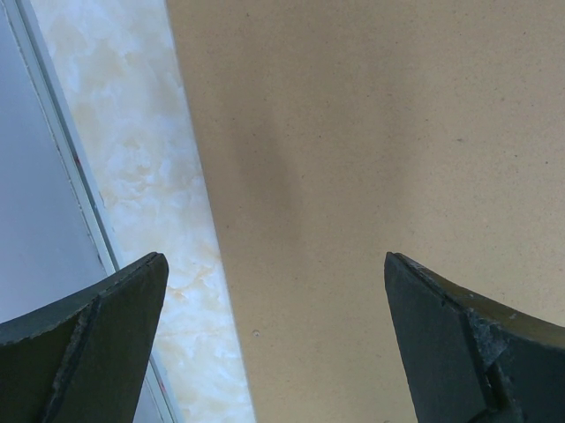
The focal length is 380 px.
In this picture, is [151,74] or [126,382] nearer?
[126,382]

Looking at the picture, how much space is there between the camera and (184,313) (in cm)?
27.7

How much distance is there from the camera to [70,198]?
0.320 m

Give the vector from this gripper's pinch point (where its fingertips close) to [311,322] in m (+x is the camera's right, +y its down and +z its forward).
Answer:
(0.022, 0.056, 0.109)

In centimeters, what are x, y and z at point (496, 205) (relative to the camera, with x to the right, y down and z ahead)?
(12.0, -0.3, 21.6)

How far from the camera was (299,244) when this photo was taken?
0.244m

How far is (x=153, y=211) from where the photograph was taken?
10.19 inches

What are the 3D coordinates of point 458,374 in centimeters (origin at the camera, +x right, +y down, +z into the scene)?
(4.1, 3.8, 8.8)

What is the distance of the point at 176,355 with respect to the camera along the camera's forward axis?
0.950 feet

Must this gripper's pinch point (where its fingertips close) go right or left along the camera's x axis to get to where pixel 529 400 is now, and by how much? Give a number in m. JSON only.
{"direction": "right", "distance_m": 0.045}

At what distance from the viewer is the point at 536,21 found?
0.189 metres

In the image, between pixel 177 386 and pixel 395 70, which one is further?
pixel 177 386

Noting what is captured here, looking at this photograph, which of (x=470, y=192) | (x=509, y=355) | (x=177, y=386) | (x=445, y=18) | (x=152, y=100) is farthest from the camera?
(x=177, y=386)

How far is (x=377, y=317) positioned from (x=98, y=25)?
25.4 cm

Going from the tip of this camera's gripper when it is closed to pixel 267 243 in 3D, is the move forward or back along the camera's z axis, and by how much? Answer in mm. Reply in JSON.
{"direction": "forward", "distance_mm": 98}

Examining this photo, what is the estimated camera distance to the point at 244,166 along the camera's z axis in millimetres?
236

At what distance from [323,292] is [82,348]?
0.183 m

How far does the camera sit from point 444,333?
0.096 metres

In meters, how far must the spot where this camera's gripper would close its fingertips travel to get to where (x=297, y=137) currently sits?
0.100

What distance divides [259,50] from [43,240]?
21.7cm

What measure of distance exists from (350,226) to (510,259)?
9.3 centimetres

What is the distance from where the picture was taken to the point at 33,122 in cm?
29.6

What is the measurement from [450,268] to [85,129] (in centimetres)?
25.0

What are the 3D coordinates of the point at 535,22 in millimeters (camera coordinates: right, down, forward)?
(125, -94, 189)

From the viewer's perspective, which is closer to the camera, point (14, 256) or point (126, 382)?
point (126, 382)

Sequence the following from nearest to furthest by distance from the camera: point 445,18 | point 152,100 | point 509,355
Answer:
point 509,355, point 445,18, point 152,100

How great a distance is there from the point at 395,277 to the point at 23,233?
26.6 cm
